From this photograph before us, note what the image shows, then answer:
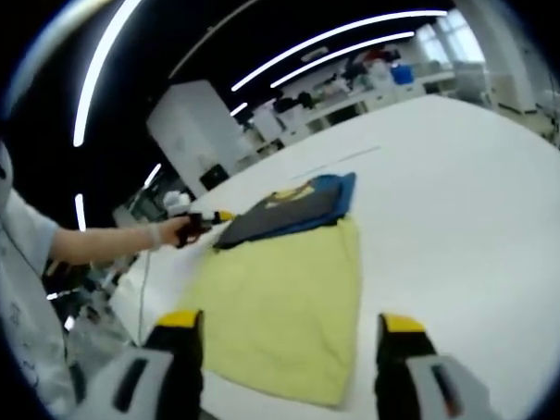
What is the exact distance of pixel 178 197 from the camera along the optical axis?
0.47 m

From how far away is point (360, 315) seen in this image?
0.15 meters

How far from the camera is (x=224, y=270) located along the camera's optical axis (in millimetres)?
358

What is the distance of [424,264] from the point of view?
0.491ft

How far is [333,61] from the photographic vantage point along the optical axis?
4712mm

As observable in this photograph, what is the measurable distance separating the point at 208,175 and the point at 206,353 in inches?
109.98

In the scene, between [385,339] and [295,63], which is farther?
[295,63]

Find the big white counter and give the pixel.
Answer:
(463, 197)

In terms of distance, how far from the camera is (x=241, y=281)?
0.979 ft

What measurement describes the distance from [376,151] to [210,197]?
1090 millimetres

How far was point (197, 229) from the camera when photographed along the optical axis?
48.2cm

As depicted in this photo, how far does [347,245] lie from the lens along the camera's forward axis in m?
0.23

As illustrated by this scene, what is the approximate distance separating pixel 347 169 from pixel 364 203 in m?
0.17

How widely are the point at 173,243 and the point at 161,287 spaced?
188mm

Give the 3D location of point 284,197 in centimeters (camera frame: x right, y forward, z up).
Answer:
(1.1, 47.9, 3.1)

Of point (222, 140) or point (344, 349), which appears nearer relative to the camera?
point (344, 349)

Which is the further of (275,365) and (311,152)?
(311,152)

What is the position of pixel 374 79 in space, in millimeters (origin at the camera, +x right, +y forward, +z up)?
(1155, 1818, 1680)
